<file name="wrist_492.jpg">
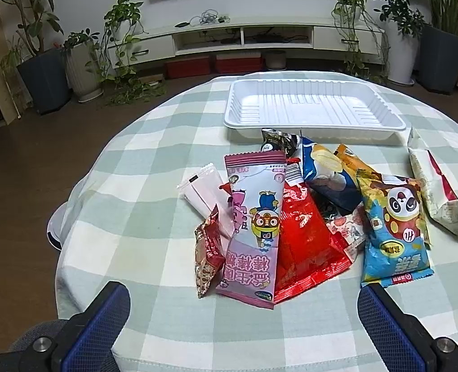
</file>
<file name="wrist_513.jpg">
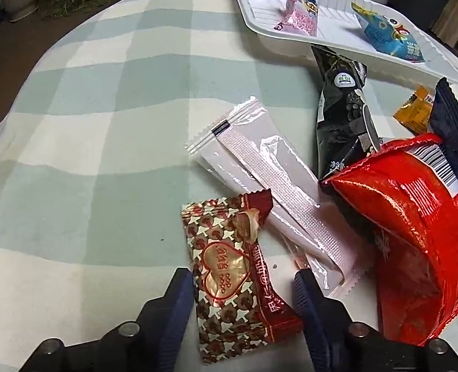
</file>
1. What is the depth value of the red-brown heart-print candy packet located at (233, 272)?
11.1 centimetres
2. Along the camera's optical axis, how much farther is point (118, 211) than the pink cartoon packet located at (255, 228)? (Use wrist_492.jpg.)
9.7 centimetres
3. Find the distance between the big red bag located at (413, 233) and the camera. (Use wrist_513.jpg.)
9.0 centimetres
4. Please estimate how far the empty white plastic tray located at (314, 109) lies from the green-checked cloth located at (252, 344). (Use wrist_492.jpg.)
40.6 centimetres
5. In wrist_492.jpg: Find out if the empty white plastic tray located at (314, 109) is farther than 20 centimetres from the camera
yes
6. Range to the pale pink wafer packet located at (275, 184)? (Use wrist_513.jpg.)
13.7 centimetres
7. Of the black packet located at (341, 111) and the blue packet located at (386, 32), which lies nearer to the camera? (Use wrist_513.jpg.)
the black packet
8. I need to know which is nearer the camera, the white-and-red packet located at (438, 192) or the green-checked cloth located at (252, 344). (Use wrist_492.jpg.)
the green-checked cloth
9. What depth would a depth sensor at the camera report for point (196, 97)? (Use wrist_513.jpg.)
17.3 centimetres
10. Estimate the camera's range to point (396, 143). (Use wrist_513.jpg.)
11.6 centimetres
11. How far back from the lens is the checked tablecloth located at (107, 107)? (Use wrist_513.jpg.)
16.2 centimetres
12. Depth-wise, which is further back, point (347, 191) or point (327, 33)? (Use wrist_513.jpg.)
point (327, 33)
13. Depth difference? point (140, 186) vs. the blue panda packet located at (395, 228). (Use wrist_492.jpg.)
12.1 centimetres
